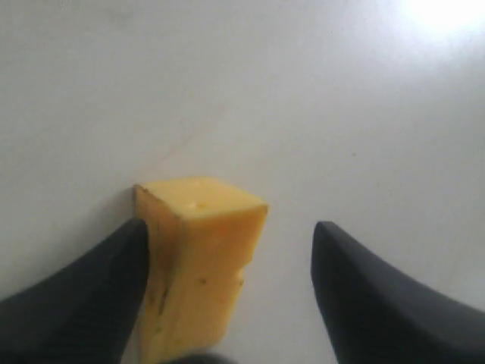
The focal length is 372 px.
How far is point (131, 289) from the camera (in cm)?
10.2
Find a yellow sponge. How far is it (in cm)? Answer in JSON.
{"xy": [201, 258], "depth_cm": 12.1}
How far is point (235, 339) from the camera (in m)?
0.17
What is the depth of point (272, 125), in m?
0.19
